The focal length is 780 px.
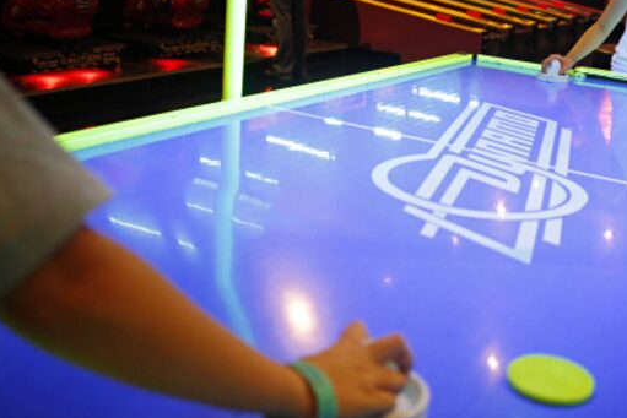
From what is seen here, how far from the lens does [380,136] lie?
184 cm

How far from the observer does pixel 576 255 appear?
123 cm

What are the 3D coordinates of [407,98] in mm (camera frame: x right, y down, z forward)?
(279, -327, 2292)

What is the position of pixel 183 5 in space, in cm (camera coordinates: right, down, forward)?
(-96, -150, 576)

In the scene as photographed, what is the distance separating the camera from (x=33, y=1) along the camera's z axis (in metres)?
4.86

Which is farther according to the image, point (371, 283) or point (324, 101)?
point (324, 101)

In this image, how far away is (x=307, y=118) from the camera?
199 cm

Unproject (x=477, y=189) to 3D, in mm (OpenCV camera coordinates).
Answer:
(319, -38, 1503)

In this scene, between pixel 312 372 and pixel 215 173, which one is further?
pixel 215 173

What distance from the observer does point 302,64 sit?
551cm

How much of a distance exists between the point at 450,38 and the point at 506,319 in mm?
5047

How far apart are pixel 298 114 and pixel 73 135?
24.8 inches

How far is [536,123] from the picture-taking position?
208cm

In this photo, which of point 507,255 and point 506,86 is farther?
point 506,86

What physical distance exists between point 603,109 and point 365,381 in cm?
186

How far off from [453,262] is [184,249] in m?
0.40

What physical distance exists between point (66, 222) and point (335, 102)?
1791 millimetres

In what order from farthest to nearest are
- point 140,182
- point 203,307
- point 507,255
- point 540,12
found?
point 540,12 → point 140,182 → point 507,255 → point 203,307

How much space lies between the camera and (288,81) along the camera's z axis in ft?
18.0

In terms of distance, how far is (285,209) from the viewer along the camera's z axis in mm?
1343

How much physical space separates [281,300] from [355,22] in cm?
558

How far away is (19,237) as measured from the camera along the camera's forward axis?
0.42 m

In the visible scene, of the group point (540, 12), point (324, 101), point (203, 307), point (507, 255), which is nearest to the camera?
point (203, 307)
